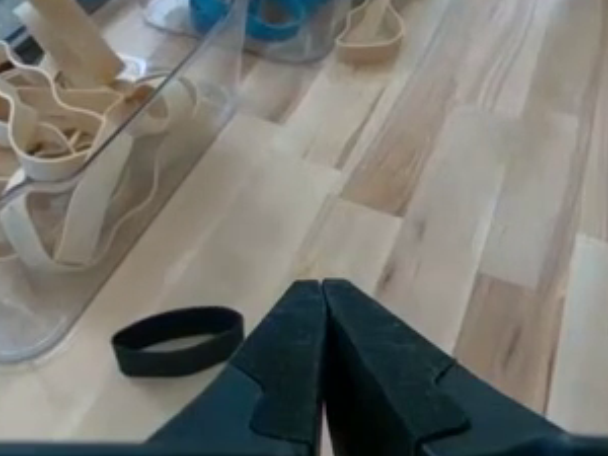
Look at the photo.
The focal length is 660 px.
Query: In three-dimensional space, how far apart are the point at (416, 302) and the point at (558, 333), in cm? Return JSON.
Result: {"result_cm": 6.7}
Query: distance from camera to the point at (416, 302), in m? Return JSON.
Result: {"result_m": 0.324}
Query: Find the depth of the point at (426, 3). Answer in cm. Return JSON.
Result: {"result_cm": 51.8}
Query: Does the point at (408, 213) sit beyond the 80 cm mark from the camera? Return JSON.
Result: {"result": false}
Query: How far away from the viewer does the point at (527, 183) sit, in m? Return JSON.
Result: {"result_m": 0.386}
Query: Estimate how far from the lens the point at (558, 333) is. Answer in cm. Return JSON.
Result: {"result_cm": 31.7}
